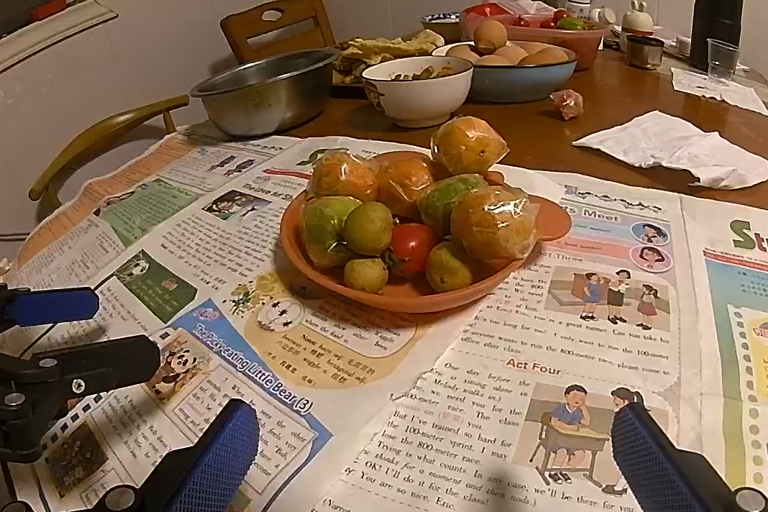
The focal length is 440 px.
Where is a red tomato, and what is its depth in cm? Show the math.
Position in the image: (412, 245)
Edge pixels: (405, 279), (417, 222)
Size in pixels = sqrt((417 - 405)**2 + (279 - 222)**2) = 58 px
Real size ~ 3.1 cm
Distance from the camera = focal length * real size / size in pixels = 440 * 3.1 / 58 = 23.5 cm
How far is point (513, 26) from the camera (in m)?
0.548
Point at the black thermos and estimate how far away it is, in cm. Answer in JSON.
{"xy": [715, 1], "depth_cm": 56.6}
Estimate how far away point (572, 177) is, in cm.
32.5
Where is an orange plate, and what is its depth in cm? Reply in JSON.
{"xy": [410, 303], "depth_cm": 19.7}
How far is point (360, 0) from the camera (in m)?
1.176
